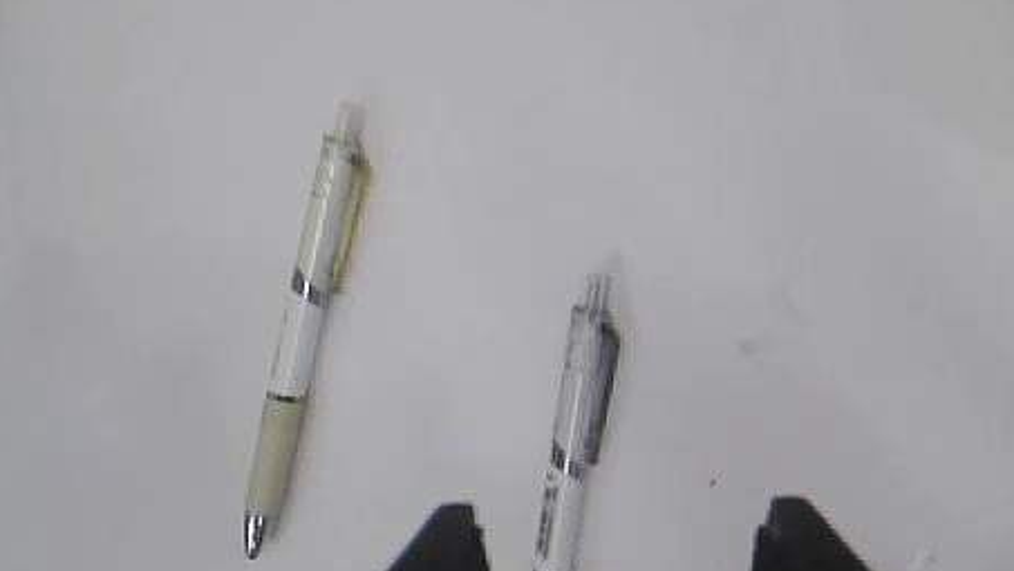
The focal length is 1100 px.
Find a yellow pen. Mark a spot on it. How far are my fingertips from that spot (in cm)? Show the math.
Where the fingertips would meet: pixel (614, 532), depth ≈ 12.1 cm
Yellow pen: pixel (303, 312), depth ≈ 34.6 cm
Ahead = object depth - fingertip depth = 34.6 - 12.1 = 22.5 cm
Right of the fingertips ≈ -10.0 cm
Down from the fingertips ≈ -2.2 cm
Distance = √(ahead² + right² + down²) = √(22.5² + (-10.0)² + (-2.2)²) = 24.7 cm
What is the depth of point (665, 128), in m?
0.33
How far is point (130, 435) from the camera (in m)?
0.37
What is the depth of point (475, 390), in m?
0.35
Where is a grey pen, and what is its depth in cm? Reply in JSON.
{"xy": [569, 457], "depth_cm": 33.3}
